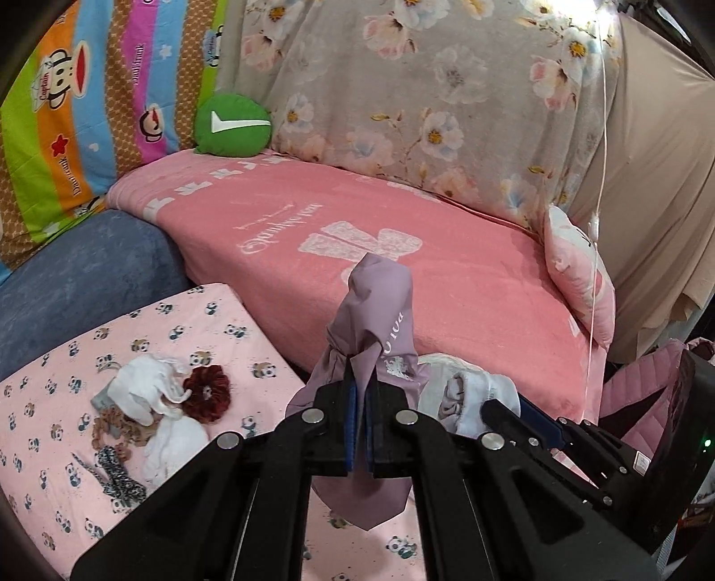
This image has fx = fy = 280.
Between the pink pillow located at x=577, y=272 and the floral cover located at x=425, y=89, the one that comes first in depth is the pink pillow.
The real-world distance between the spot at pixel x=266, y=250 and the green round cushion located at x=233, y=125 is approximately 785 millimetres.
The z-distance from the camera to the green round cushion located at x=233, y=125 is 875 millimetres.
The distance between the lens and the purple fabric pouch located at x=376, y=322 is 109 millimetres.
